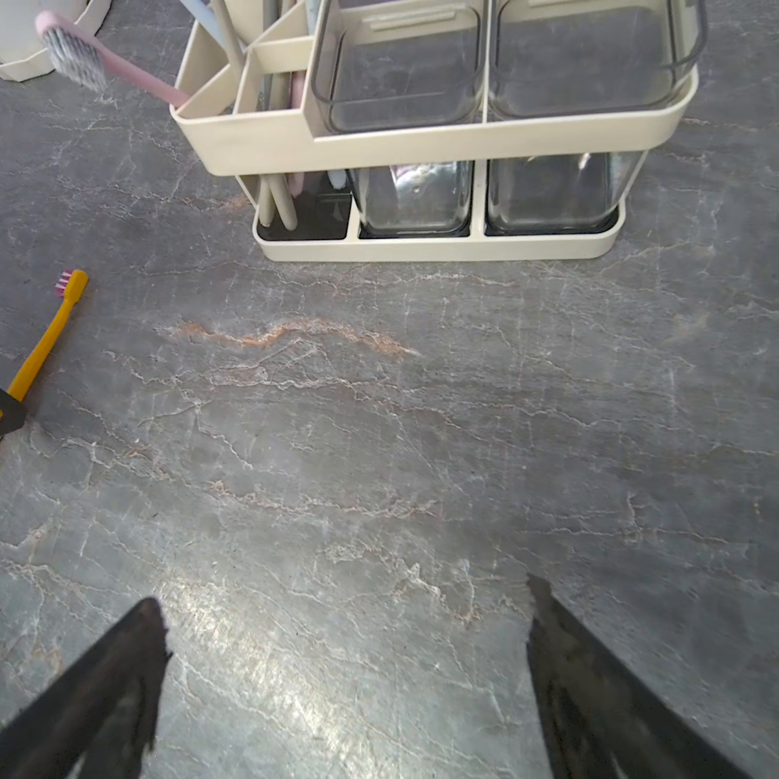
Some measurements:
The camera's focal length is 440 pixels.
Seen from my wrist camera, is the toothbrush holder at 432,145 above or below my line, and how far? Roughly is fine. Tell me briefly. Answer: Approximately 9 cm up.
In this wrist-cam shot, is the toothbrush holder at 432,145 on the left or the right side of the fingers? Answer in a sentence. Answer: I'd say right.
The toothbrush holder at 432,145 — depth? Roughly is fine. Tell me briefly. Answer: 20 cm.
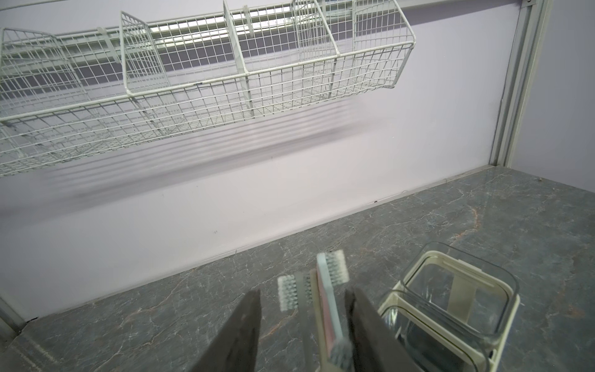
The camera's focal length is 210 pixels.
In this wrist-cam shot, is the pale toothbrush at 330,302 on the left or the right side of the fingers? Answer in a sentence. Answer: I'd say right.
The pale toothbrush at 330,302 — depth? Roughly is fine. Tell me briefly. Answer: 9 cm.
